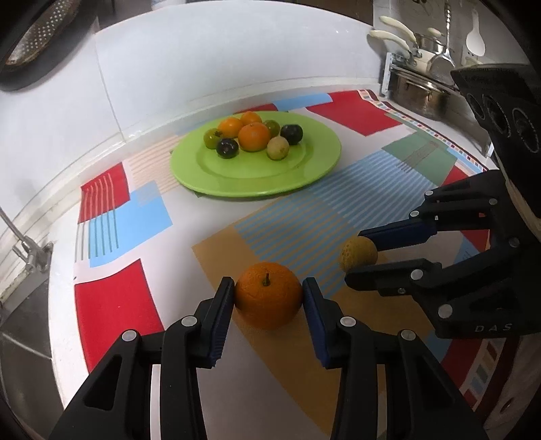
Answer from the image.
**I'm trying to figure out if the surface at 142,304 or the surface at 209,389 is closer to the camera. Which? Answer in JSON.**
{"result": "surface at 209,389"}

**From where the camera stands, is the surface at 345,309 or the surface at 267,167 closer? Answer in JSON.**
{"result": "surface at 345,309"}

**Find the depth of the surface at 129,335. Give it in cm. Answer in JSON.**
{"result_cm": 6.2}

